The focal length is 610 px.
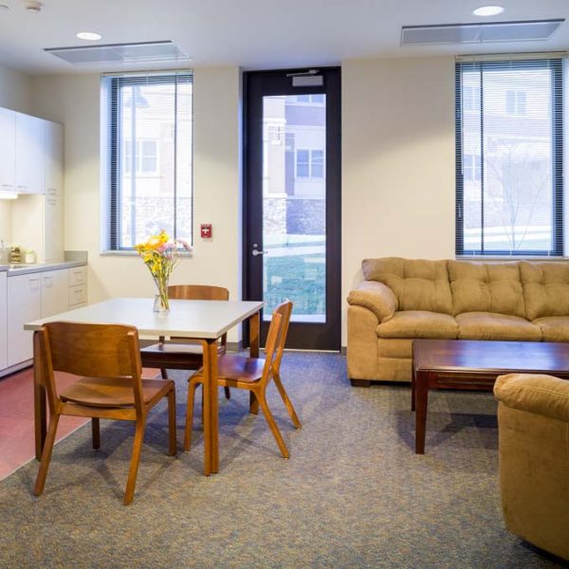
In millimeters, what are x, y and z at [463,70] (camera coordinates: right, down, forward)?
(1540, -1842, 5250)

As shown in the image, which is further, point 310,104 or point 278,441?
point 310,104

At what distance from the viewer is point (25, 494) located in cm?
259

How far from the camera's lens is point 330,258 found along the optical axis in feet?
18.4

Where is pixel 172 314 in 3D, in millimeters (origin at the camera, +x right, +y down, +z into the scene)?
(-587, 156, 3184)

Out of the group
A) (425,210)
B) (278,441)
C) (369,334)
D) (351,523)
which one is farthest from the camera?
(425,210)

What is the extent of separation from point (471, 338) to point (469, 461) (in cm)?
139

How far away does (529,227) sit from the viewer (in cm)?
523

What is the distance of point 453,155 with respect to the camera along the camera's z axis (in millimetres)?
5195

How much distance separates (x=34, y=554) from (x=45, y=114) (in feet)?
15.4

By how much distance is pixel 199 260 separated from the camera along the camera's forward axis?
5.63 meters

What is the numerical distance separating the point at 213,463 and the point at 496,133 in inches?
153

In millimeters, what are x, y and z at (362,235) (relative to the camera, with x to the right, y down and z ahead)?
(691, -431, 5383)

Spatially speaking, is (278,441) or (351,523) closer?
(351,523)

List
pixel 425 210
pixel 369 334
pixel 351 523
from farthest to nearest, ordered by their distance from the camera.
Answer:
pixel 425 210 > pixel 369 334 > pixel 351 523

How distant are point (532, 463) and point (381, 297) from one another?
8.01 ft

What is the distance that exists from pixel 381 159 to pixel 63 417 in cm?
332

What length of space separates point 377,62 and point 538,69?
1358 millimetres

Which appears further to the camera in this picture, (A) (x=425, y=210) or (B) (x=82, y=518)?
(A) (x=425, y=210)

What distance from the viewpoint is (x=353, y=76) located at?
5.32 m

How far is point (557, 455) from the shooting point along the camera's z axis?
191 centimetres

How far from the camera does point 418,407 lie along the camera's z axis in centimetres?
309

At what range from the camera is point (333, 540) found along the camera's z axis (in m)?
2.23
